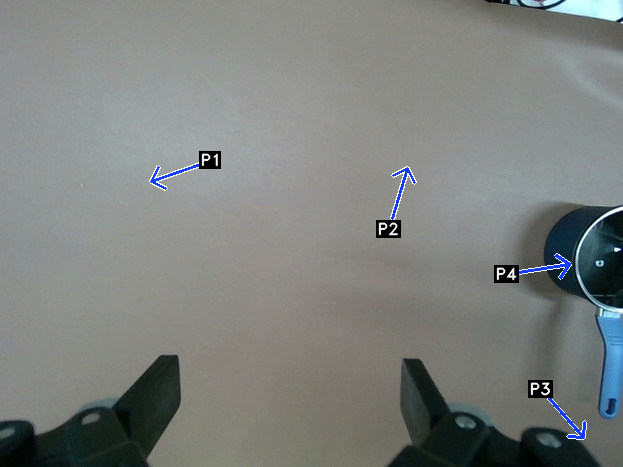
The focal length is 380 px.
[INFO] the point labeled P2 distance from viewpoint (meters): 0.648
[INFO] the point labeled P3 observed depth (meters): 0.702
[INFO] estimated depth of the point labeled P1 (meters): 0.641
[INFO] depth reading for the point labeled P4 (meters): 0.593
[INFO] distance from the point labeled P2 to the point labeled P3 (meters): 0.604
